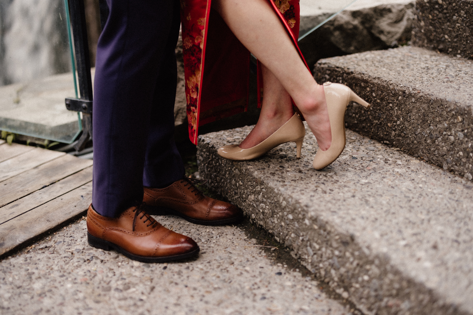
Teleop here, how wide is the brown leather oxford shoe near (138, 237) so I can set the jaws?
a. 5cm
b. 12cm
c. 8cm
b
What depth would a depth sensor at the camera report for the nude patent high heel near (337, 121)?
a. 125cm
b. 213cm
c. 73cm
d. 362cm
a
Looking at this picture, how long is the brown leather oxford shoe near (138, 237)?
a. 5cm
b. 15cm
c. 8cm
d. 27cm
d
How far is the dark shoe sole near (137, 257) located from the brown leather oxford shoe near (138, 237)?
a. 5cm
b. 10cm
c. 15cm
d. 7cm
a
